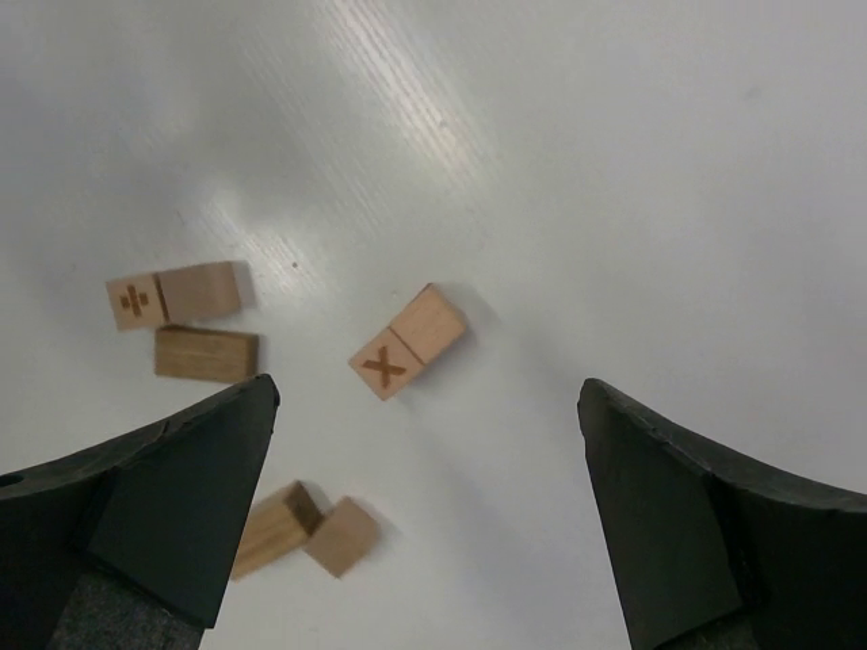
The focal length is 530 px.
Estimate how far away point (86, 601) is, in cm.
7.4
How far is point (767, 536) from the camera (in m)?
0.061
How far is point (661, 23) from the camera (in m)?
0.291
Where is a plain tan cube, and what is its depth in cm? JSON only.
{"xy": [347, 534], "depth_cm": 31.8}
